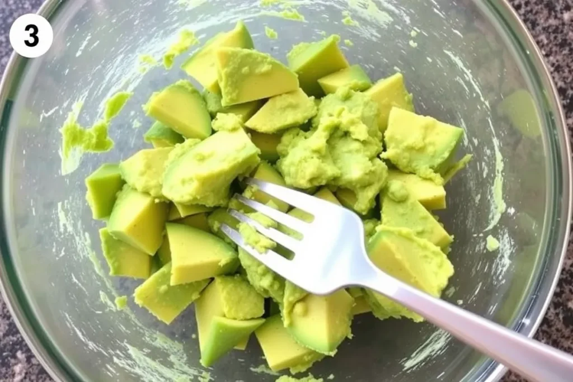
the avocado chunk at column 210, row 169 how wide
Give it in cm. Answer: 2.5 cm.
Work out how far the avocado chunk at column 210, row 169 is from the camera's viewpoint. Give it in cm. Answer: 35.1 cm.
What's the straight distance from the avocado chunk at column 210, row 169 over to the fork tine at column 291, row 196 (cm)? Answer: 3.2 cm.
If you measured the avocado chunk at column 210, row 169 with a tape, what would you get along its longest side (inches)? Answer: 1.5 in.
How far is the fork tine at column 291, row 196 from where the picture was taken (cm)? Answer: 35.3 cm.
